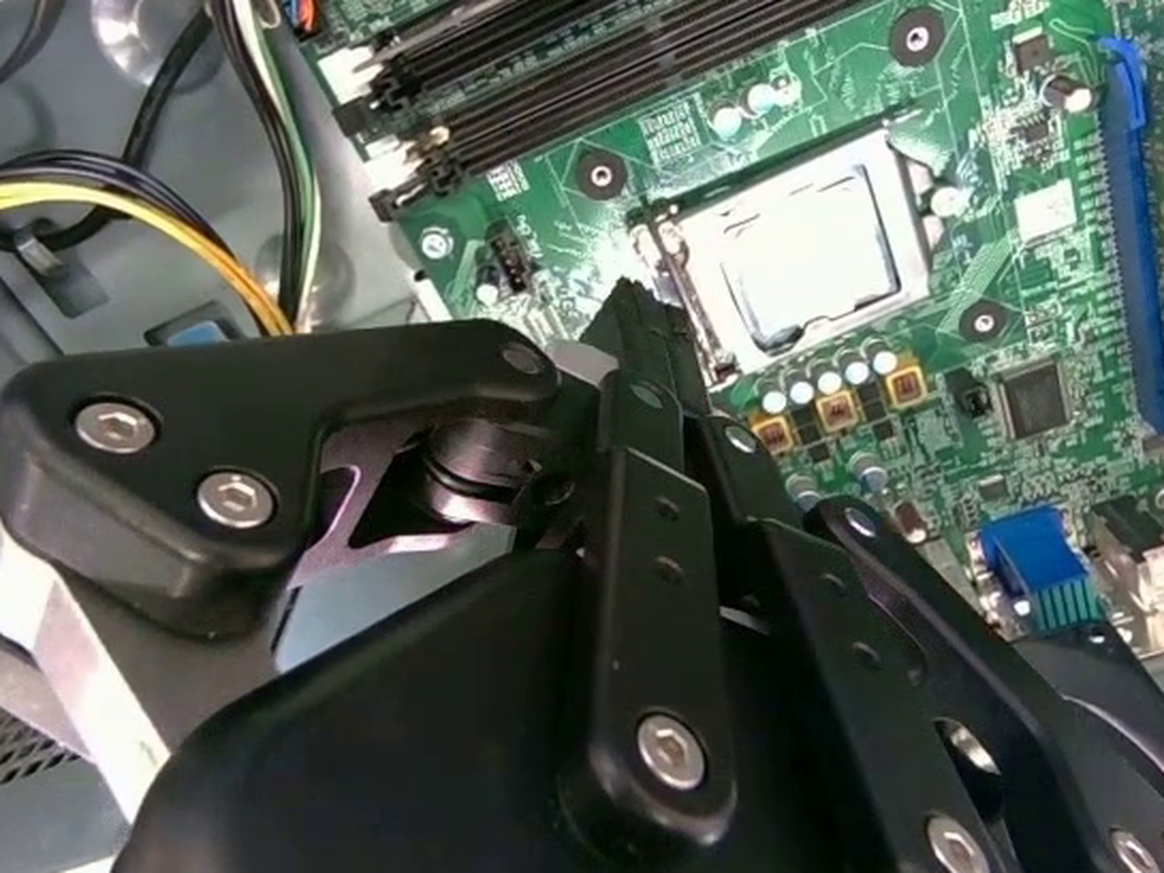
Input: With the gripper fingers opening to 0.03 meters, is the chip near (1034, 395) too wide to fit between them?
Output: Nope.
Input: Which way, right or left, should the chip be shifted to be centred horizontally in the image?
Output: left
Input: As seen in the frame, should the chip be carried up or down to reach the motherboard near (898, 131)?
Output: up
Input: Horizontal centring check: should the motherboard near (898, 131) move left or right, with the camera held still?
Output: left
